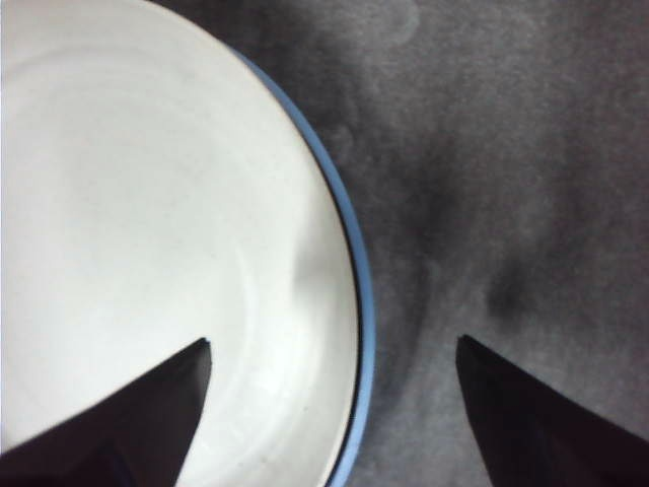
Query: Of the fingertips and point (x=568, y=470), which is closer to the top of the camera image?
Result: the fingertips
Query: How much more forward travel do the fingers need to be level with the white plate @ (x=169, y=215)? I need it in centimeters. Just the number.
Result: 6.0
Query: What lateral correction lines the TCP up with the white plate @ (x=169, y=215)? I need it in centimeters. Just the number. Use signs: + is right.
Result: -6.2
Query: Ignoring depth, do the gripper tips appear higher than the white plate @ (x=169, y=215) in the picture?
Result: no
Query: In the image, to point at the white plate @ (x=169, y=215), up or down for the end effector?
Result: up
